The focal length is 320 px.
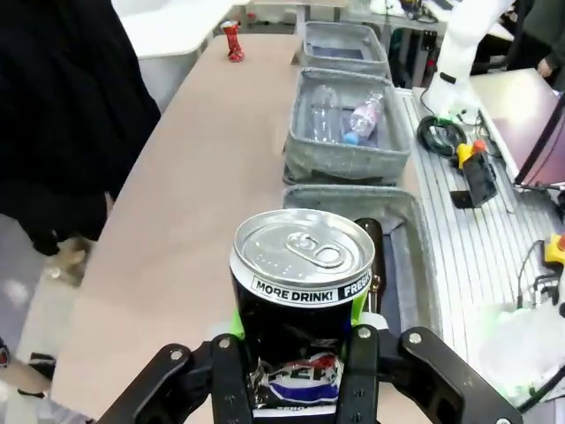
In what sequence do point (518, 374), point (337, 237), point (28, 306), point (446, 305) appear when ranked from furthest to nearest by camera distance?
point (28, 306) > point (446, 305) > point (518, 374) > point (337, 237)

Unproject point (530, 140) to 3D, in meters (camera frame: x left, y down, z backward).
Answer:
(-0.782, -0.243, -0.780)

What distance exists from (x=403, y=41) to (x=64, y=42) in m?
2.225

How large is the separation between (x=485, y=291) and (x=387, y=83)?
1.720 feet

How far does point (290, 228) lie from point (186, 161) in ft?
1.856

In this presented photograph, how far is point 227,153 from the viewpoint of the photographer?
0.654 metres

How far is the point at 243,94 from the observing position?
2.580 ft

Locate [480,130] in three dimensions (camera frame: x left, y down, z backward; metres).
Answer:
(-0.653, -0.286, -0.895)

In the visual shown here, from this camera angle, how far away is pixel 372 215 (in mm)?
529

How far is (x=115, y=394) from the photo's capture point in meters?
0.370

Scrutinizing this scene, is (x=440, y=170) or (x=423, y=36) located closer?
(x=440, y=170)

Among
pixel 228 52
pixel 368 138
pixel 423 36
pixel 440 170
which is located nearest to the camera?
pixel 368 138

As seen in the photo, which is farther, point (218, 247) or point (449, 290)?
point (449, 290)

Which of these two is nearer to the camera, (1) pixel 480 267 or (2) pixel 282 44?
(1) pixel 480 267

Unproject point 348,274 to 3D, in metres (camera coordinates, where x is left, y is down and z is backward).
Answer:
(-0.022, 0.020, -0.108)

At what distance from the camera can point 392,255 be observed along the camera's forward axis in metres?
0.503

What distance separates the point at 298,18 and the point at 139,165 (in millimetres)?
1617

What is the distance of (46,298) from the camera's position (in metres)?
1.346

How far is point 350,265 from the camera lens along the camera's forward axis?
0.368ft

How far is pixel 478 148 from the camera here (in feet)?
2.427

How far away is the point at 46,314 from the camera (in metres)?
1.292

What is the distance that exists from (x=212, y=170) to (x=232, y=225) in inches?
5.66

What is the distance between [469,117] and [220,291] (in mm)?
933
